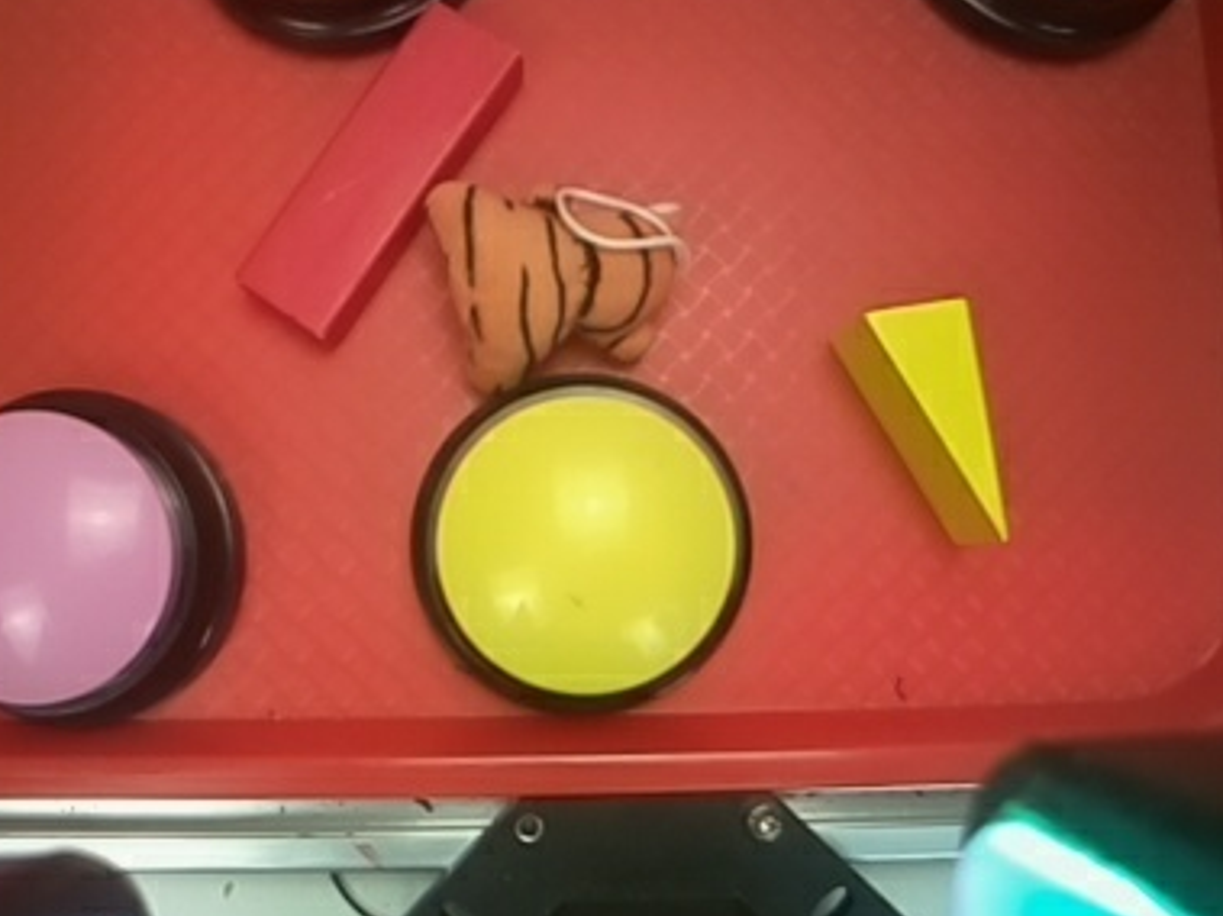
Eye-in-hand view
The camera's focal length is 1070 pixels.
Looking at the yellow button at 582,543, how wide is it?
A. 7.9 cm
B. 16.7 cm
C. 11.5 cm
A
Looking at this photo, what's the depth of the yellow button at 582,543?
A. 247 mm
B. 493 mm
A
